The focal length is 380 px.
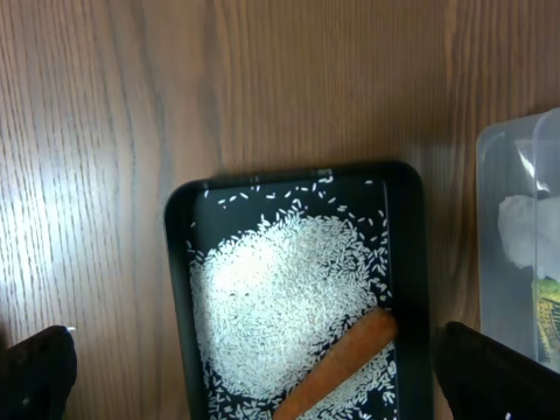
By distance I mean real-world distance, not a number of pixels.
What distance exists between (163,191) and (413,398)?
0.898 ft

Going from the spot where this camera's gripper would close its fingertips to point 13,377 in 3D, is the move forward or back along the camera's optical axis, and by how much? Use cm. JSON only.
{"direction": "back", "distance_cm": 2.7}

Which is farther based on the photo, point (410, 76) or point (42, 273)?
point (410, 76)

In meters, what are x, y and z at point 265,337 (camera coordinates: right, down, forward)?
(-0.013, 0.106, 0.313)

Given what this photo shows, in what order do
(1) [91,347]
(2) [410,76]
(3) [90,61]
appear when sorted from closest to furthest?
(3) [90,61], (1) [91,347], (2) [410,76]

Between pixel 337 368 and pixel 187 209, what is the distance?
17.4 cm

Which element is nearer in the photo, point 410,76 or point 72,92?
point 72,92

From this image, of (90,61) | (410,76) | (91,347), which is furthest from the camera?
(410,76)

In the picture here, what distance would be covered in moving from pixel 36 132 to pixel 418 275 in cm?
31.3

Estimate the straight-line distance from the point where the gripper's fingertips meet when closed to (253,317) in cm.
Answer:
22.2

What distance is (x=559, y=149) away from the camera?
25.1cm

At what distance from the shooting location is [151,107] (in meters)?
0.28

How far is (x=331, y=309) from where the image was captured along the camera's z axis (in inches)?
12.65

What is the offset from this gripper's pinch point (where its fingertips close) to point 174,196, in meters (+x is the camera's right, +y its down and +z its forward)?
(-0.071, -0.044, 0.185)

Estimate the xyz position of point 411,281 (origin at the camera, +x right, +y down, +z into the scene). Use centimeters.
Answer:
(10.6, 5.8, 31.6)

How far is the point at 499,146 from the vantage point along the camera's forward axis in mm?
319

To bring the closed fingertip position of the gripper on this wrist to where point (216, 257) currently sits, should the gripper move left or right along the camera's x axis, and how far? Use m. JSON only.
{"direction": "left", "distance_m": 0.043}

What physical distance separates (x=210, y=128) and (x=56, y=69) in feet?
0.39

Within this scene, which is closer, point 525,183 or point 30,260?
point 30,260

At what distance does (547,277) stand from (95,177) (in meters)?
0.35

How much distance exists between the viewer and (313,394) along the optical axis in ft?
1.01

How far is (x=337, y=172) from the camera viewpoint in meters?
0.31

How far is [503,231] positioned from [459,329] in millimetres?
285

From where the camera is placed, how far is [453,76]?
32.2 cm

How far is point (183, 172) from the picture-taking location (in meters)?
0.29

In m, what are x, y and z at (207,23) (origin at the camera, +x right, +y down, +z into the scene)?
(-0.055, -0.140, 0.281)

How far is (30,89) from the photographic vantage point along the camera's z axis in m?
0.26
